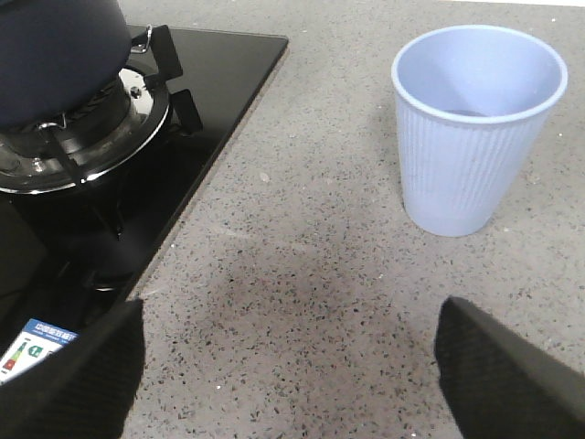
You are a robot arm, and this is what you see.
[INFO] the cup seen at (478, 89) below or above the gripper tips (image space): above
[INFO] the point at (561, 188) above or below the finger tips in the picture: above
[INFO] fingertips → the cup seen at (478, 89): 217 millimeters
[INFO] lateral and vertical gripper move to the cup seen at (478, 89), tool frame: 112 millimeters right / 44 millimeters up
